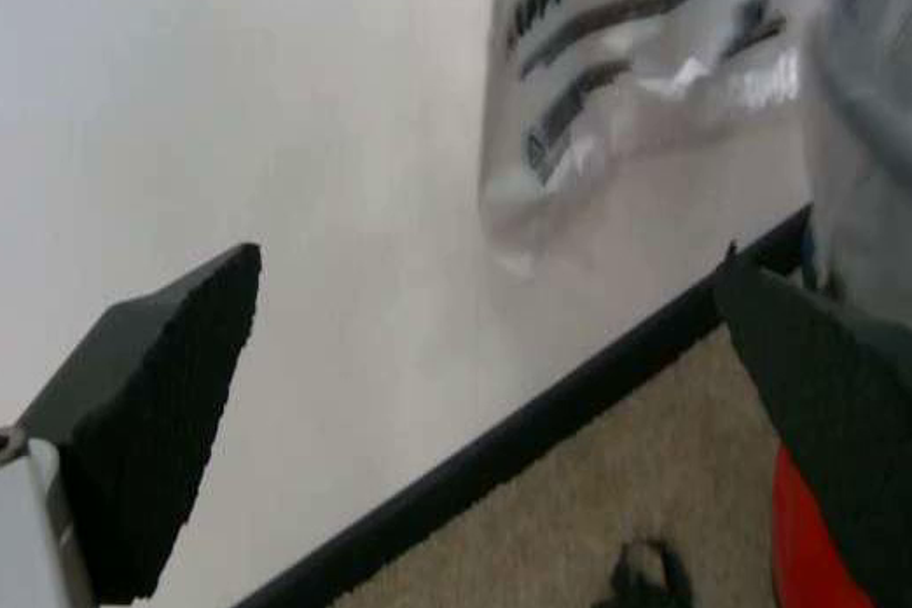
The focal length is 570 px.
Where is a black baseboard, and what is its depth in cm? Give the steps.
Position in the image: (577, 416)
Endpoints: (423, 478), (451, 518)
Span in pixels = √((451 - 423)² + (518 - 478)²) = 49 px
Real span ≈ 4.6 cm
Depth = focal length · real span / span in pixels = 570 · 4.6 / 49 = 53.5 cm
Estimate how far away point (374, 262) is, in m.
0.410
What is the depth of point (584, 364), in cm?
52.0
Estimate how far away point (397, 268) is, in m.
0.418
